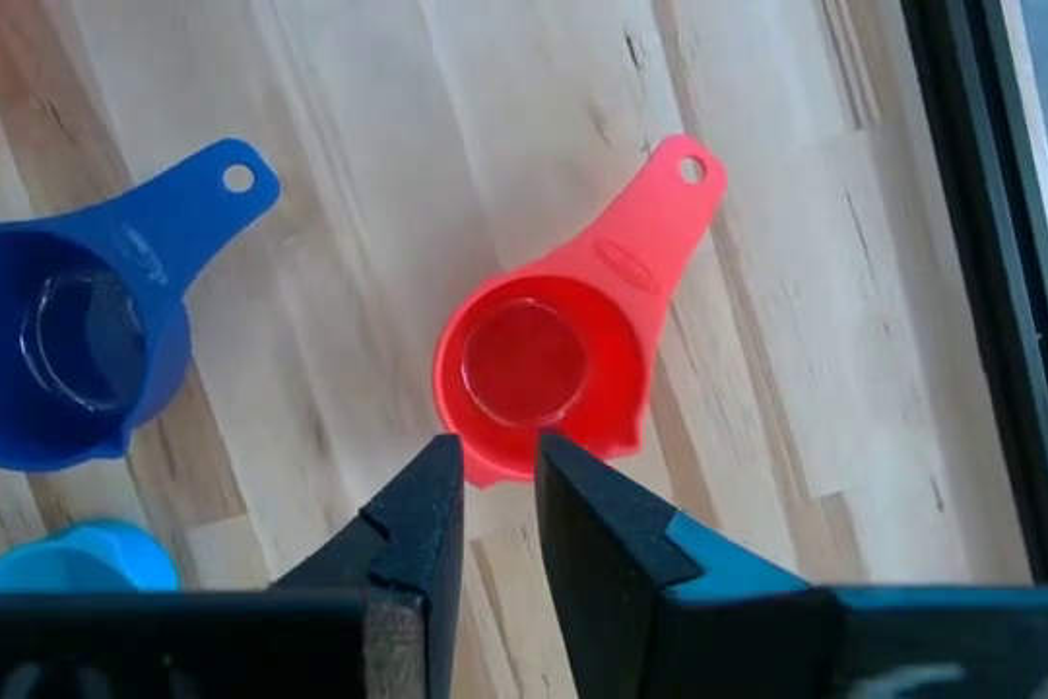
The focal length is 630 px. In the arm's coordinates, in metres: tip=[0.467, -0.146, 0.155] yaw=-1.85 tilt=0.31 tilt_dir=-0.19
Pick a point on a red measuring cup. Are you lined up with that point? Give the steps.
Red measuring cup: pixel (546, 348)
Going straight down, the gripper lands at: (480, 375)
Error right in the picture: about 0.027 m
Error up in the picture: about 0.012 m
Picture right, in the arm's axes = (cos(yaw), sin(yaw)) = (cos(-1.85), sin(-1.85)) = (-0.276, -0.961)
Picture up, in the arm's axes = (-sin(yaw), cos(yaw)) = (0.961, -0.276)
Move = error right * picture right + error up * picture up = 0.027 * (-0.276, -0.961) + 0.012 * (0.961, -0.276) = (0.004, -0.029) m
Target = tip + move = (0.467, -0.146) + (0.004, -0.029) = (0.471, -0.175) m
Distance to move = sqrt(0.004^2 + (-0.029)^2) = 0.029 m
Lined up (within 0.02 m)? 0.029 >= 0.02, so no
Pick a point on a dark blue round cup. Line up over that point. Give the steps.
Dark blue round cup: pixel (47, 329)
Going straight down, the gripper lands at: (480, 375)
Error right in the picture: about -0.179 m
Error up in the picture: about 0.019 m
Picture right, in the arm's axes = (cos(yaw), sin(yaw)) = (cos(-1.85), sin(-1.85)) = (-0.276, -0.961)
Picture up, in the arm's axes = (-sin(yaw), cos(yaw)) = (0.961, -0.276)
Move = error right * picture right + error up * picture up = -0.179 * (-0.276, -0.961) + 0.019 * (0.961, -0.276) = (0.068, 0.167) m
Target = tip + move = (0.467, -0.146) + (0.068, 0.167) = (0.535, 0.021) m
Distance to move = sqrt(0.068^2 + 0.167^2) = 0.180 m
Already lined up (within 0.02 m)? 0.180 >= 0.02, so no
